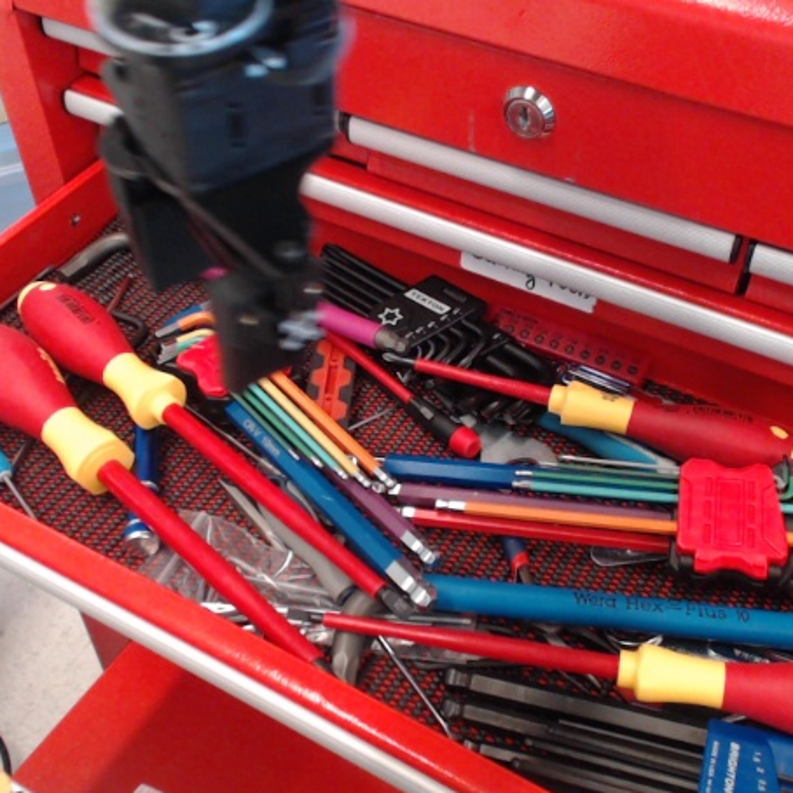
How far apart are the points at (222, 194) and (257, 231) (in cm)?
1.6
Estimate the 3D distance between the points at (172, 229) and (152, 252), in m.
0.009
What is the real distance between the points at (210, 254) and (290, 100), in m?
0.05
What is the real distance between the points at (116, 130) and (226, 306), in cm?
7.4
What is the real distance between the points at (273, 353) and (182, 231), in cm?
6.9
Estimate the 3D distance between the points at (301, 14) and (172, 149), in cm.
4.4
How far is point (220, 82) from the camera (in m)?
0.24
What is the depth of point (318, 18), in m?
0.24
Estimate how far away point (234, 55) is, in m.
0.24
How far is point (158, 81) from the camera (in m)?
0.24
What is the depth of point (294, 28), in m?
0.24
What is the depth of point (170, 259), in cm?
32.2
